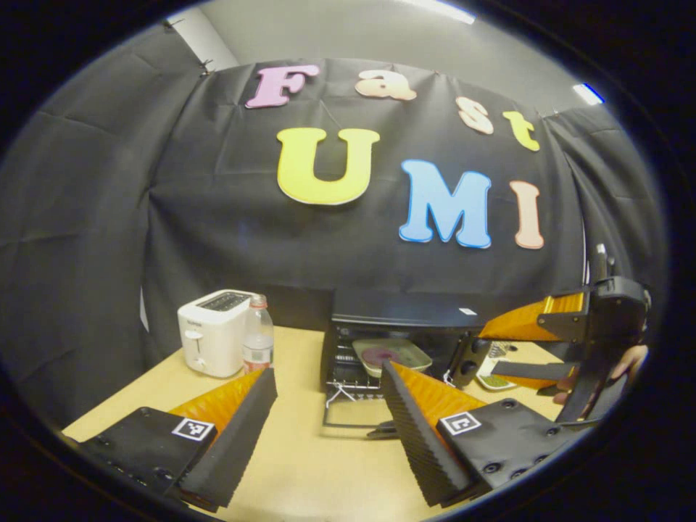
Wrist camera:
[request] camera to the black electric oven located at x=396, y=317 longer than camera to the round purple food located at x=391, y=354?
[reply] no
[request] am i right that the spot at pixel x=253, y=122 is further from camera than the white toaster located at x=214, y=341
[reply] yes
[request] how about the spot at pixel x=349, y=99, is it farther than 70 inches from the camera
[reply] no
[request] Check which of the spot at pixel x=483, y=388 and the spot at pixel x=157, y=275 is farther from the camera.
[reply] the spot at pixel x=157, y=275
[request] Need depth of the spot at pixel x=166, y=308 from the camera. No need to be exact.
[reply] 27 inches
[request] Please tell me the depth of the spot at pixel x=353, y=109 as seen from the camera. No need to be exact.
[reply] 29 inches
